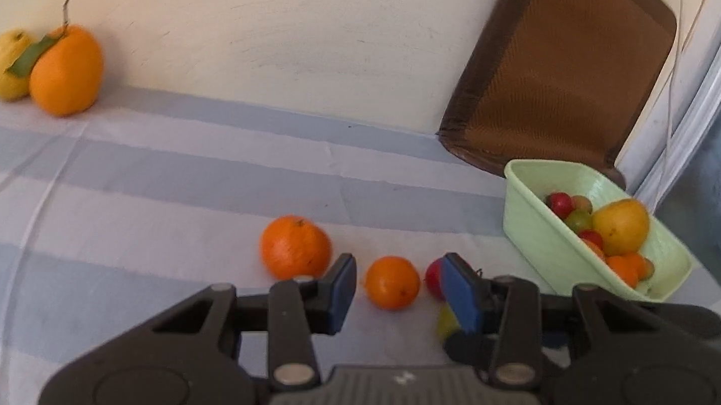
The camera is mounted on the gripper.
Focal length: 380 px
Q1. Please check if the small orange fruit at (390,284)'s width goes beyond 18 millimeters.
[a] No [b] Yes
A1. b

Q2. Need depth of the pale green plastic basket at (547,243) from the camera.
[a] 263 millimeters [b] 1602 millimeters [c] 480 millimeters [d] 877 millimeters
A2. a

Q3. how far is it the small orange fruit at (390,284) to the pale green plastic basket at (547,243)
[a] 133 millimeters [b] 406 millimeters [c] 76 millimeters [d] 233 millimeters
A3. a

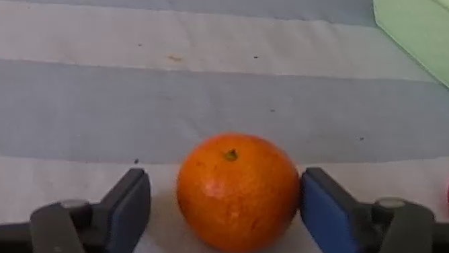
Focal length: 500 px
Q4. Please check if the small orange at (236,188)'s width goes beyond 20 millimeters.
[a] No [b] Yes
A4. b

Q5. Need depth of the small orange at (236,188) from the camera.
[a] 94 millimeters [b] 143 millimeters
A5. b

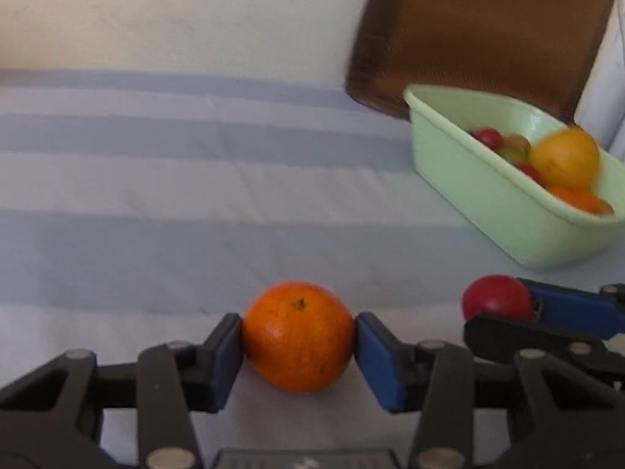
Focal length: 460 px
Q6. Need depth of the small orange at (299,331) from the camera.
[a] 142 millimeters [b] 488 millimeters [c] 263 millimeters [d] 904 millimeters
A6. a

